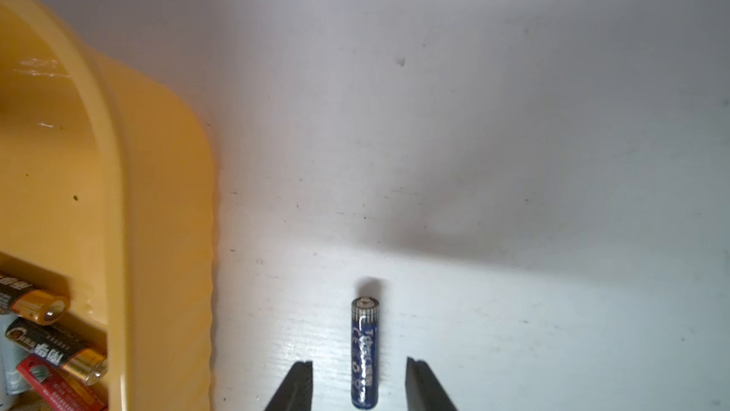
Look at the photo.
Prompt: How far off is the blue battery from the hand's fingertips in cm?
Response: 3.6 cm.

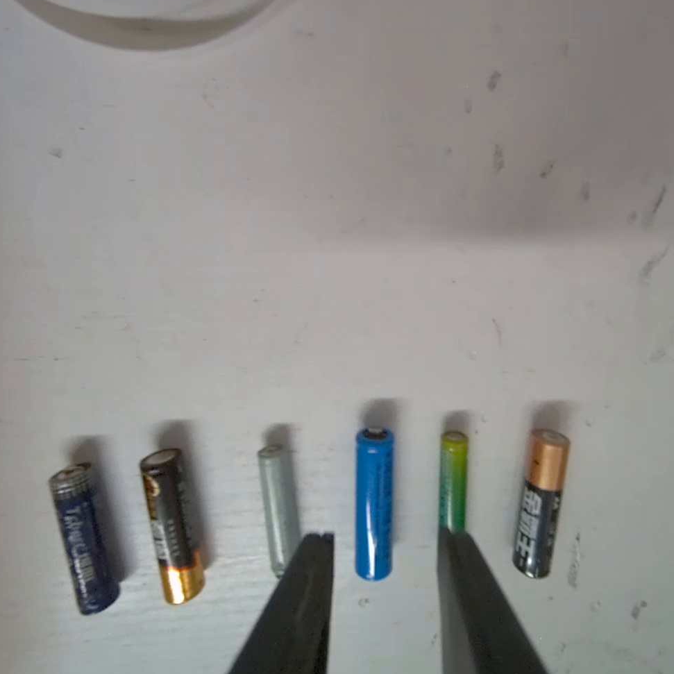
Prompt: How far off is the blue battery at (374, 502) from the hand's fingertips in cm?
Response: 7.0 cm.

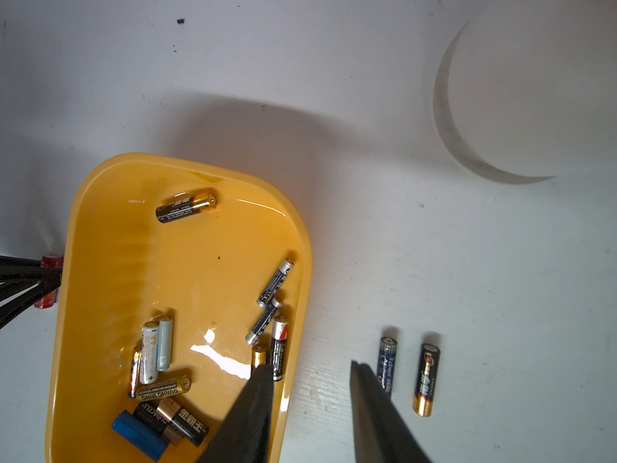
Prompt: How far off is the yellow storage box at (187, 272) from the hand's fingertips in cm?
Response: 17.3 cm.

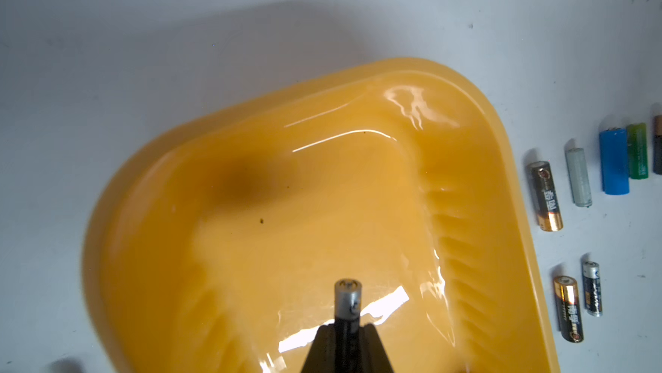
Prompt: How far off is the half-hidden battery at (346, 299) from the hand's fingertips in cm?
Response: 1.9 cm.

